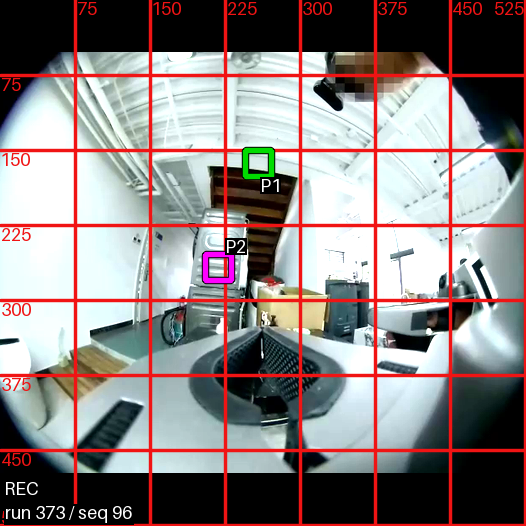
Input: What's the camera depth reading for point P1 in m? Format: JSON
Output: {"answer_m": 1.35}
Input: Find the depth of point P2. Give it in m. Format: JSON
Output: {"answer_m": 1.17}
